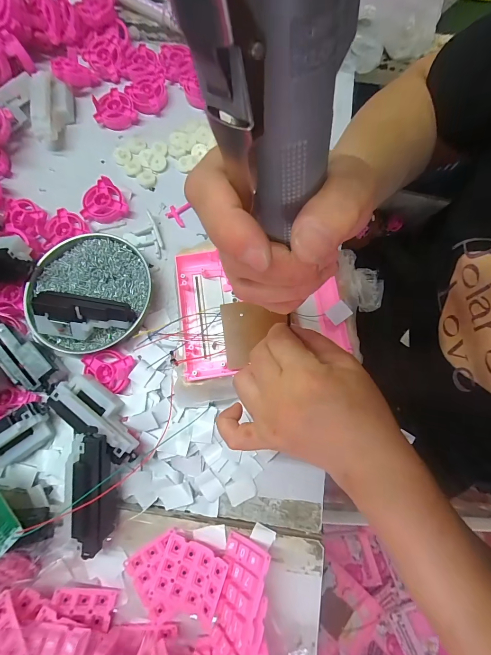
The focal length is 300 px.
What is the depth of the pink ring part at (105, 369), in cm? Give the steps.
Endpoints: (81, 359), (128, 376)
Actual size: about 5.4 cm
Apparent size = sqrt((128 - 81)^2 + (376 - 359)^2) = 50 px
Distance = focal length * actual size / apparent size = 300 * 5.4 / 50 = 32.4 cm
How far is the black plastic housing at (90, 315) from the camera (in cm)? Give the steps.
Endpoints: (31, 304), (136, 320)
Actual size: about 11.2 cm
Apparent size = sqrt((136 - 31)^2 + (320 - 304)^2) = 106 px
Distance = focal length * actual size / apparent size = 300 * 11.2 / 106 = 31.7 cm
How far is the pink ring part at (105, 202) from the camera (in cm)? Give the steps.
Endpoints: (80, 210), (130, 210)
Actual size: about 6.1 cm
Apparent size = 130 - 80 = 50 px
Distance = focal length * actual size / apparent size = 300 * 6.1 / 50 = 36.6 cm
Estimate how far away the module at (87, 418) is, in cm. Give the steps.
Endpoints: (57, 384), (137, 448)
Actual size: about 9.9 cm
Apparent size = sqrt((137 - 57)^2 + (448 - 384)^2) = 102 px
Distance = focal length * actual size / apparent size = 300 * 9.9 / 102 = 29.1 cm
